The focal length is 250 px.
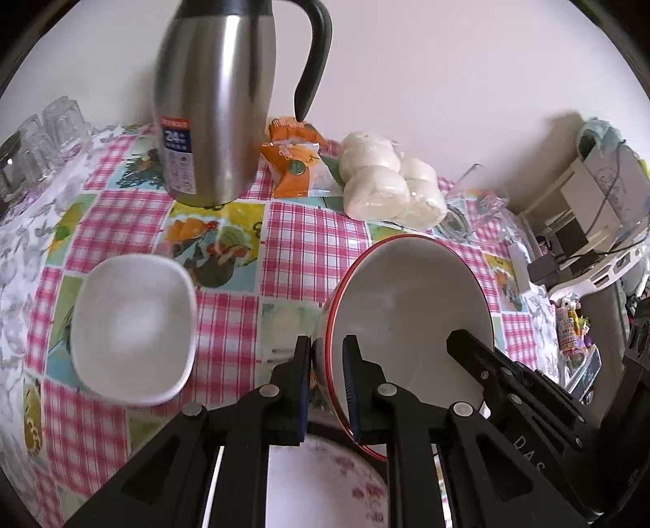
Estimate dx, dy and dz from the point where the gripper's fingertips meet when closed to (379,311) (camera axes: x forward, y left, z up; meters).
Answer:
(0.025, -0.035, 0.014)

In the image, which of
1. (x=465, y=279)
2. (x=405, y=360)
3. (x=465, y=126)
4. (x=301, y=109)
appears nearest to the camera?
(x=465, y=279)

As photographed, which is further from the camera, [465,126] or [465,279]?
[465,126]

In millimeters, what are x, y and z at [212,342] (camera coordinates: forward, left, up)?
(205, 101, -57)

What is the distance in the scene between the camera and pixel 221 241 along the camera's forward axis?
0.248 m

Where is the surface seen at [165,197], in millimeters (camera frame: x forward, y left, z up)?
(252, 196, 102)

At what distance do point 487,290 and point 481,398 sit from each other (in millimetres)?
296

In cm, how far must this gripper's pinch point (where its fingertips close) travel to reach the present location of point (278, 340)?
10.4

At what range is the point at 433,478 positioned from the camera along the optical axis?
0.131ft

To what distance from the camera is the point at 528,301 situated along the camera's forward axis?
1.274 feet

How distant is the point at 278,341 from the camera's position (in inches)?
8.78

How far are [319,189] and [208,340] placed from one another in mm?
216

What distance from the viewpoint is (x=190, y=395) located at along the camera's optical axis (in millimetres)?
178

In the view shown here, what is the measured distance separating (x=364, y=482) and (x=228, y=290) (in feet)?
0.688

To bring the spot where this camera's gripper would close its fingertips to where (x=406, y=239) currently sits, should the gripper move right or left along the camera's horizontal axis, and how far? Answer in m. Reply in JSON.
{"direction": "right", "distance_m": 0.043}

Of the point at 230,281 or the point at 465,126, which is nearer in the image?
the point at 230,281

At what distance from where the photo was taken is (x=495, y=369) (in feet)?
0.352

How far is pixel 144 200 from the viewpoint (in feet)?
0.785

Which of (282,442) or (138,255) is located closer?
(282,442)

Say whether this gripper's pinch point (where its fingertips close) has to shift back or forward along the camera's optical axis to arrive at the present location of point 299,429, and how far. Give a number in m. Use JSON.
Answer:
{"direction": "back", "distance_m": 0.065}

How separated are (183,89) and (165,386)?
9.04 inches

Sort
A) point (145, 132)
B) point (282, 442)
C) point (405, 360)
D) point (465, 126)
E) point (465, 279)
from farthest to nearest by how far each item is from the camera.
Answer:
1. point (465, 126)
2. point (145, 132)
3. point (405, 360)
4. point (465, 279)
5. point (282, 442)

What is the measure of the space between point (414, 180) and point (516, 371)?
26.0cm

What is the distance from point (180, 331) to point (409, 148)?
19.03 inches

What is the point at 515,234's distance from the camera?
48.2 centimetres

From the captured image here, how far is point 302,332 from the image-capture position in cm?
23.3

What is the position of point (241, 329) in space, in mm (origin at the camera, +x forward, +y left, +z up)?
(218, 76, -46)
